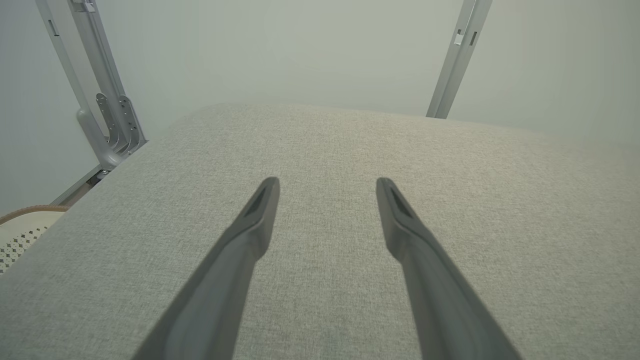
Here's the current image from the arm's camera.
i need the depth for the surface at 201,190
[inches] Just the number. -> 10.0
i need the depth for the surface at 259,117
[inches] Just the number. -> 16.1
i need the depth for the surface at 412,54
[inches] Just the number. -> 26.4
